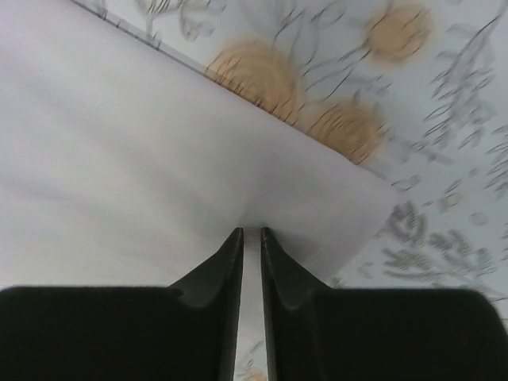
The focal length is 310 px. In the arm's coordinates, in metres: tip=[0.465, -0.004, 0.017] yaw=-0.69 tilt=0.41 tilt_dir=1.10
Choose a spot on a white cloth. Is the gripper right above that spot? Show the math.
White cloth: pixel (135, 163)
Going straight down, the gripper lands at: (251, 231)
Offset right in the picture ≈ -0.052 m
Offset up in the picture ≈ 0.033 m
Picture right, in the arm's axes = (cos(yaw), sin(yaw)) = (cos(-0.69), sin(-0.69)) = (0.771, -0.637)
Picture up, in the arm's axes = (-sin(yaw), cos(yaw)) = (0.637, 0.771)
Move = offset right * picture right + offset up * picture up = -0.052 * (0.771, -0.637) + 0.033 * (0.637, 0.771) = (-0.019, 0.059) m
Target = tip + move = (0.465, -0.004) + (-0.019, 0.059) = (0.446, 0.055) m
Length of the move = sqrt((-0.019)^2 + 0.059^2) = 0.062 m
Lined up (within 0.02 m)? 0.062 >= 0.02, so no
